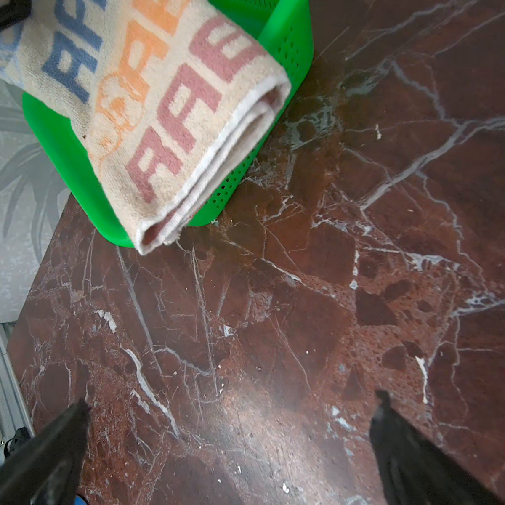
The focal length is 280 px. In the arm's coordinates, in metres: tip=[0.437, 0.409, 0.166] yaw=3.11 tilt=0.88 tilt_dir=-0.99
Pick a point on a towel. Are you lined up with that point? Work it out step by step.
Towel: at (169, 90)
Going straight down, the gripper lands at: (335, 360)
Offset right in the image ≈ -0.062 m
Offset up in the image ≈ 0.168 m
Image right, in the arm's axes = (cos(yaw), sin(yaw)) = (cos(3.11), sin(3.11)) = (-1.000, 0.032)
Image up, in the arm's axes = (-sin(yaw), cos(yaw)) = (-0.032, -1.000)
Move = offset right * image right + offset up * image up = -0.062 * (-1.000, 0.032) + 0.168 * (-0.032, -1.000) = (0.057, -0.170) m
Goal = tip + move = (0.437, 0.409) + (0.057, -0.170) = (0.494, 0.239) m
Distance to move = sqrt(0.057^2 + (-0.170)^2) = 0.179 m
Lined up (within 0.02 m)? 0.179 >= 0.02, so no
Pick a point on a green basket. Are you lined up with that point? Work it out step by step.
Green basket: at (276, 22)
Going straight down, the gripper lands at: (335, 360)
Offset right in the image ≈ 0.004 m
Offset up in the image ≈ 0.201 m
Image right, in the arm's axes = (cos(yaw), sin(yaw)) = (cos(3.11), sin(3.11)) = (-1.000, 0.032)
Image up, in the arm's axes = (-sin(yaw), cos(yaw)) = (-0.032, -1.000)
Move = offset right * image right + offset up * image up = 0.004 * (-1.000, 0.032) + 0.201 * (-0.032, -1.000) = (-0.010, -0.201) m
Goal = tip + move = (0.437, 0.409) + (-0.010, -0.201) = (0.427, 0.208) m
Distance to move = sqrt((-0.010)^2 + (-0.201)^2) = 0.201 m
Lined up (within 0.02 m)? 0.201 >= 0.02, so no
